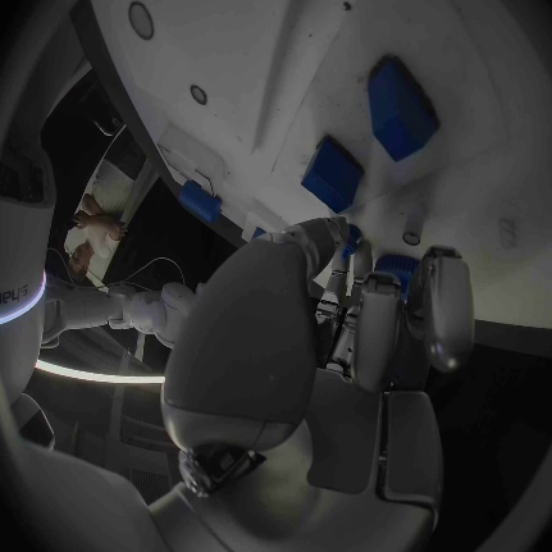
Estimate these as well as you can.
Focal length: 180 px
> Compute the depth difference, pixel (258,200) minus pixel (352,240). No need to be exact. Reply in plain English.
Pixel (258,200) is 60 millimetres farther back.
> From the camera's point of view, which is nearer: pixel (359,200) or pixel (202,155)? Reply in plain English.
Pixel (359,200) is in front.
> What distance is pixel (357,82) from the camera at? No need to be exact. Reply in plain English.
Roughly 37 millimetres.
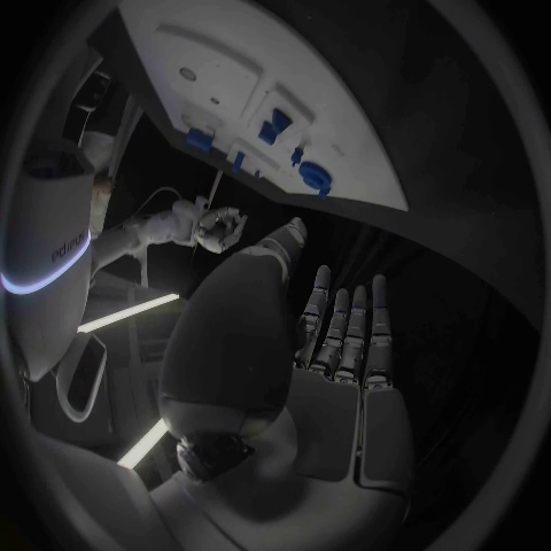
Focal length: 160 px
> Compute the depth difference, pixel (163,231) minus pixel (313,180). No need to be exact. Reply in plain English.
Pixel (163,231) is 175 millimetres farther back.
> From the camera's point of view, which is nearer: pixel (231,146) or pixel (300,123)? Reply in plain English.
Pixel (300,123) is in front.
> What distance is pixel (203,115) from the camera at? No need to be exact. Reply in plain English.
Roughly 196 millimetres.
